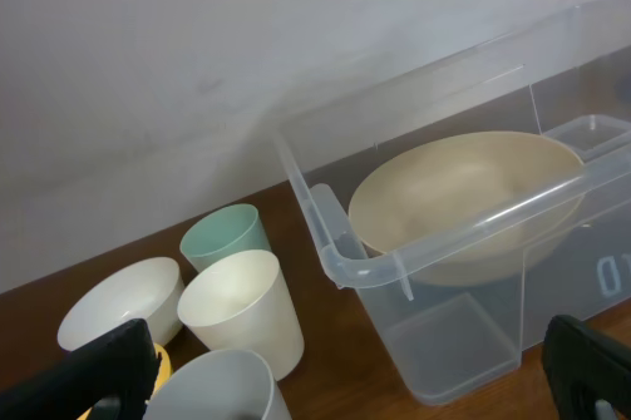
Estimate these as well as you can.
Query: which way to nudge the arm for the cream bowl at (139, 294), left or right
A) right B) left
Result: B
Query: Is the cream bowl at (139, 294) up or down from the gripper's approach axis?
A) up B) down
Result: B
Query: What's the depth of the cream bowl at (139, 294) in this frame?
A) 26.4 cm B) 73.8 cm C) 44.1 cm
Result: C
